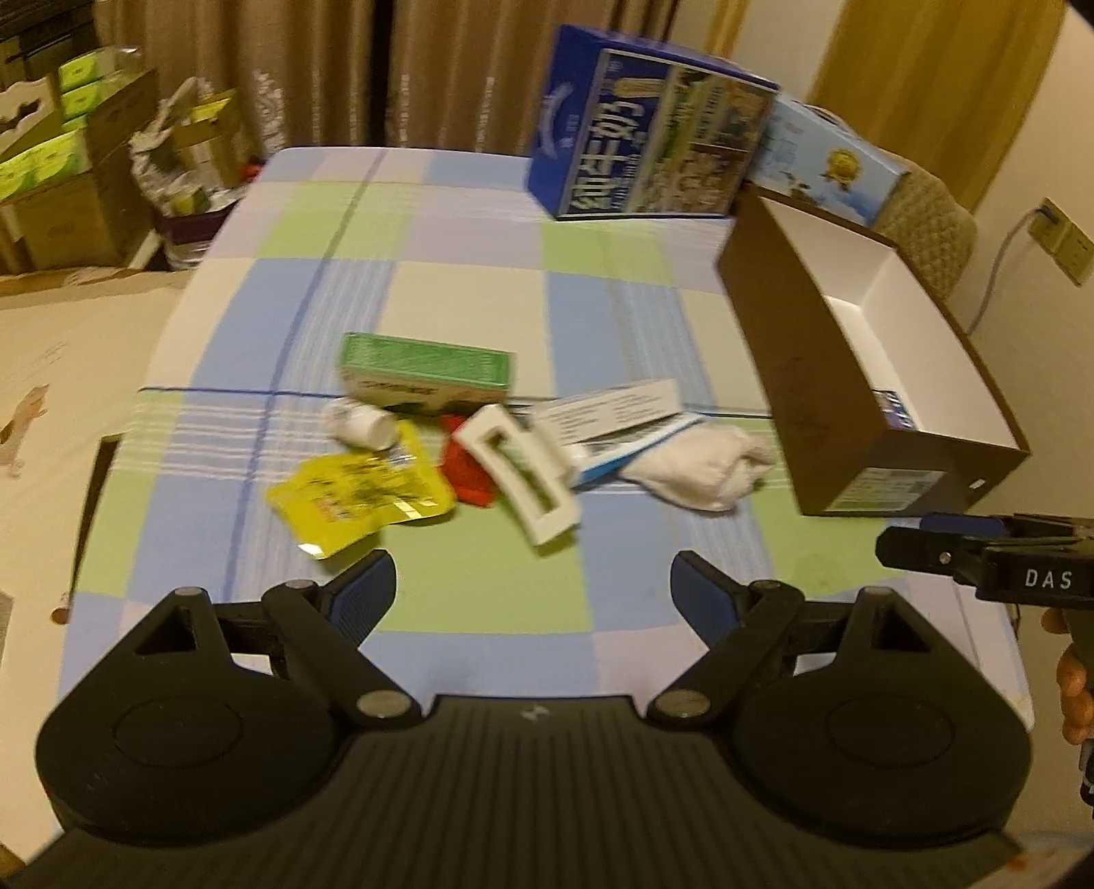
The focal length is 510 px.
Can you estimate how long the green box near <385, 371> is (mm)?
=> 112
